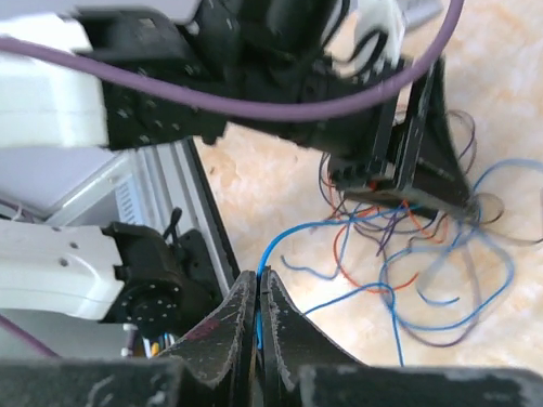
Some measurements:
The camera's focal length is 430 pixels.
In this picture, how far from the camera is point x=466, y=76 (millimetres)? Use a full sentence.
Point x=466, y=76 is at a depth of 436 mm.
Could you figure out which of point x=283, y=94 and point x=166, y=263 is farther away? Use a full sentence.
In terms of distance to the camera, between point x=283, y=94 and point x=166, y=263 the larger belongs to point x=166, y=263.
Point x=466, y=76 is how far from point x=272, y=213 (millimetres)? Use a full sentence.
Going straight from point x=272, y=213 to point x=466, y=76 covers 248 mm.
